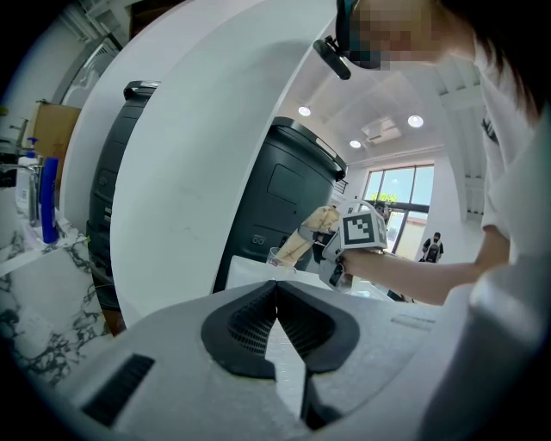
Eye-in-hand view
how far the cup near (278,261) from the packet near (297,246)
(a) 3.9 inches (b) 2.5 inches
b
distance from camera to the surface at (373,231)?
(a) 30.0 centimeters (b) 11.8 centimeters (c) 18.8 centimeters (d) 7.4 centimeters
c
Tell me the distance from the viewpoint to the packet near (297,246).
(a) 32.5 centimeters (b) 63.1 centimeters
a
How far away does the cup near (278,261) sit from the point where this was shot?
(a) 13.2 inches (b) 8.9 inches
a
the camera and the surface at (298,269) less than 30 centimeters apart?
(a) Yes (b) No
b
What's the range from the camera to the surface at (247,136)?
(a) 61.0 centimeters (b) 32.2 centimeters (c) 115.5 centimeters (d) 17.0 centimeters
d
